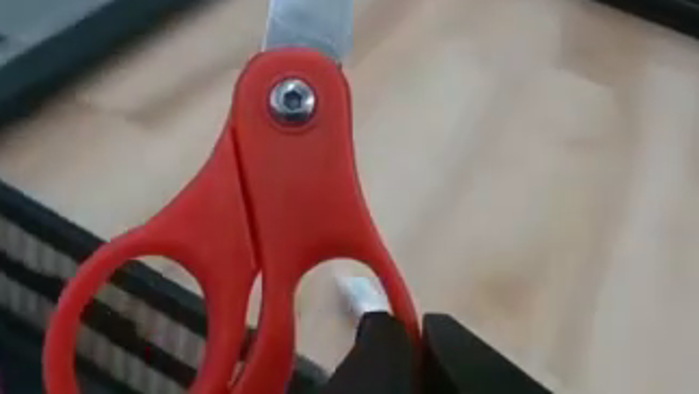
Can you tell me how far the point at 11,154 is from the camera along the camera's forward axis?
0.288 m

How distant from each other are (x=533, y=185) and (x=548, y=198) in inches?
0.40

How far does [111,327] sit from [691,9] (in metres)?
0.436

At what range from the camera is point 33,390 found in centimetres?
21.4

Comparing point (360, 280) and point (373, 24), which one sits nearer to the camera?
point (360, 280)

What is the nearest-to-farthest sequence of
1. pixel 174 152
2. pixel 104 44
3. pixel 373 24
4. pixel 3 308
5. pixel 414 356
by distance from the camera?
1. pixel 414 356
2. pixel 3 308
3. pixel 174 152
4. pixel 104 44
5. pixel 373 24

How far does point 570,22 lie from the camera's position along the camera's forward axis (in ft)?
1.493

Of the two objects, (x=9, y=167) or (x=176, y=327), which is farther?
(x=9, y=167)

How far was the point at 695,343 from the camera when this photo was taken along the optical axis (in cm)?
27.6

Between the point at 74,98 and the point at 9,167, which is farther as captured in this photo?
the point at 74,98

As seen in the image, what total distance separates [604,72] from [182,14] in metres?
0.245

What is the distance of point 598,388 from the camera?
25.2 centimetres

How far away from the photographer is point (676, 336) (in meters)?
0.276

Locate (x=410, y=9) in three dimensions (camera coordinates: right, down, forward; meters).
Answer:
(0.037, -0.114, 0.432)

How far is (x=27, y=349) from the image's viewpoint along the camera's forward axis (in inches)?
8.83

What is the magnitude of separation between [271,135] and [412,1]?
362mm

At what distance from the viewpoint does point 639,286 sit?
29.3cm

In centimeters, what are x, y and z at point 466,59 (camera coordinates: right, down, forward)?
(6.6, -7.8, 40.1)

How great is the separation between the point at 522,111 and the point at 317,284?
0.169m

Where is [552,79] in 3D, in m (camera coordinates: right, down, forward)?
(0.116, -0.067, 0.402)

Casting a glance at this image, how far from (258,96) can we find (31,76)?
24.0 cm

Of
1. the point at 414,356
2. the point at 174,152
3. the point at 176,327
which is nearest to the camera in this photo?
the point at 414,356

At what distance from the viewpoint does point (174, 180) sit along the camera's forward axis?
292mm
